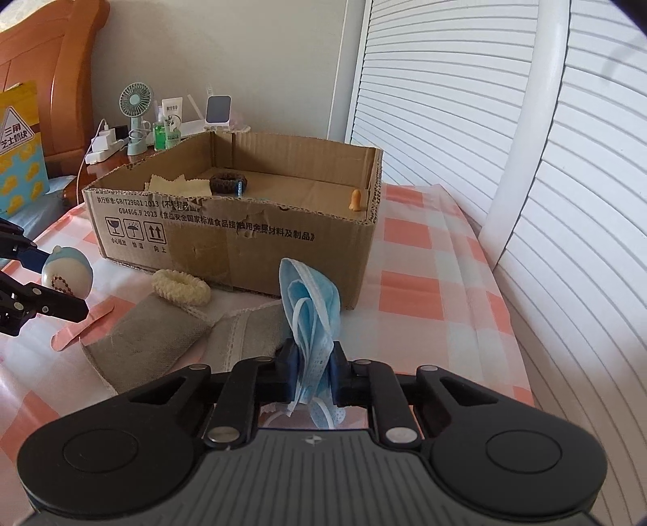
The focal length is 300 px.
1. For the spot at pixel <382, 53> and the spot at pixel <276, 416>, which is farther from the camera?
The spot at pixel <382, 53> sits farther back.
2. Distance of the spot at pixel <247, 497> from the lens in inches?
Roughly 1.6in.
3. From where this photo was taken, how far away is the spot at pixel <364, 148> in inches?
Around 14.6in.
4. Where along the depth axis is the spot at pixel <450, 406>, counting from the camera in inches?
Maybe 2.7in.
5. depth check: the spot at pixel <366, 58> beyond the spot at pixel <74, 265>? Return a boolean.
True
